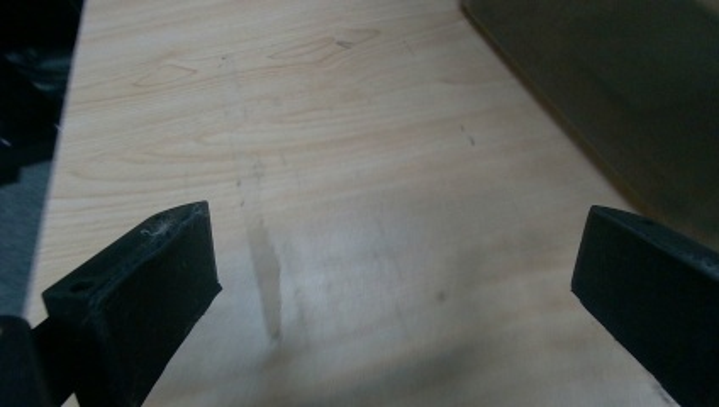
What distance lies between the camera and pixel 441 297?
12.1 cm

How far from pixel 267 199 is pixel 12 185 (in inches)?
50.34

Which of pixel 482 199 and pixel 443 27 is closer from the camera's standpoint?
pixel 482 199

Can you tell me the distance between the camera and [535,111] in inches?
6.47

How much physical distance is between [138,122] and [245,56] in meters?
0.06

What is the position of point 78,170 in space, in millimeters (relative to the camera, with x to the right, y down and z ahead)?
(-122, -15, 159)

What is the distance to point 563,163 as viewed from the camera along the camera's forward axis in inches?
5.83

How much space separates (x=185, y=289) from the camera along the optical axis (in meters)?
0.07

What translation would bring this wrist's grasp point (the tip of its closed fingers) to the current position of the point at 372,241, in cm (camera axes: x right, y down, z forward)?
(-0.5, 0.6, 2.0)

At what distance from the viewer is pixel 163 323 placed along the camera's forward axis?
0.07 metres

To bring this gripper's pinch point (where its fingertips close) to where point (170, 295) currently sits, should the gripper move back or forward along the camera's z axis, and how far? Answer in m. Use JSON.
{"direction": "back", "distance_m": 0.044}

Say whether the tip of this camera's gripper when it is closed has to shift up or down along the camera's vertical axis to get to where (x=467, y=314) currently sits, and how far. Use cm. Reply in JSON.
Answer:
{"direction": "down", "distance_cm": 2.8}

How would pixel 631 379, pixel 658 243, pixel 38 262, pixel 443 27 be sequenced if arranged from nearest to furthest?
1. pixel 658 243
2. pixel 631 379
3. pixel 38 262
4. pixel 443 27

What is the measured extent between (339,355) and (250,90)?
132 millimetres

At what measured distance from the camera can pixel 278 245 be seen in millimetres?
134

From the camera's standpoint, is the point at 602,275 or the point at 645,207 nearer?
the point at 602,275

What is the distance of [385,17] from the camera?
209mm

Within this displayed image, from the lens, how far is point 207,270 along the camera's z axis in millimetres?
81

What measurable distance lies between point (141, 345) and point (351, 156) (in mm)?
108

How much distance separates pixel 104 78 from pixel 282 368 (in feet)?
0.59

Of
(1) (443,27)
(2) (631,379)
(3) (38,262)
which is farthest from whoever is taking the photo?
(1) (443,27)

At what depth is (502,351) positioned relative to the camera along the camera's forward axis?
0.11 meters

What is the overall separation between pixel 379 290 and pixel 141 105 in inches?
5.85

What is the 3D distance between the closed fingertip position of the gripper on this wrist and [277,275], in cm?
4.4

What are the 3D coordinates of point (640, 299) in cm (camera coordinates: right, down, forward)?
(5.3, 1.8, 6.9)

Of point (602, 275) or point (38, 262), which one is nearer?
point (602, 275)

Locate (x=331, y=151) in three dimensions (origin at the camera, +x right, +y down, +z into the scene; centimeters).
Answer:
(-1.2, -2.2, 15.7)
